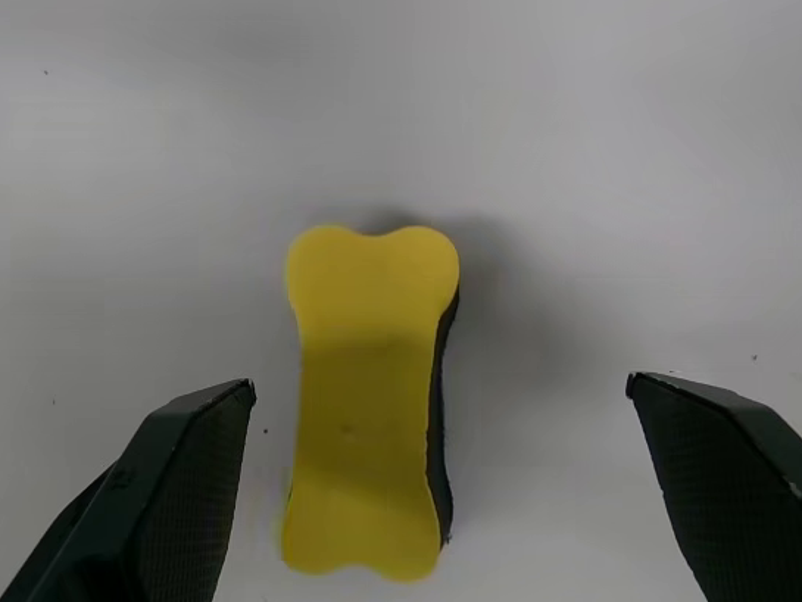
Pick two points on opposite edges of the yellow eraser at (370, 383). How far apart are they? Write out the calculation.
Actual size ≈ 6.5 cm
Edges: (368, 565), (373, 237)
Apparent size = sqrt((373 - 368)^2 + (565 - 237)^2) = 328 px
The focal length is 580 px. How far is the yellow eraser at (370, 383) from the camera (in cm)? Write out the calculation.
Depth = focal length * actual size / apparent size = 580 * 6.5 / 328 = 11.5 cm
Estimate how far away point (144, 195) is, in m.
0.142
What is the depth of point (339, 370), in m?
0.115
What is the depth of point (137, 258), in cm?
14.1
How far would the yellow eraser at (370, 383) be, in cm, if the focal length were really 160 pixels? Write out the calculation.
Depth = focal length * actual size / apparent size = 160 * 6.5 / 328 = 3.2 cm
